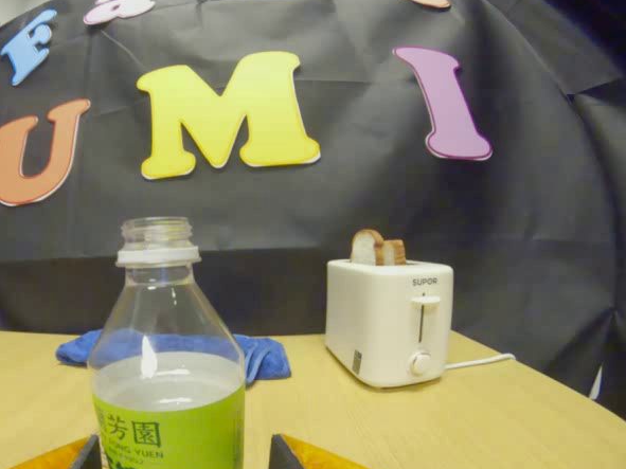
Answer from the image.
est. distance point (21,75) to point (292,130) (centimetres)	90.9
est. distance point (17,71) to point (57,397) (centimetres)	114.2
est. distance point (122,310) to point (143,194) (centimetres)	55.0
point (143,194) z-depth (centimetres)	58.1
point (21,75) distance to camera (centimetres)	67.6
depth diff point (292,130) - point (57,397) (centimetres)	31.6
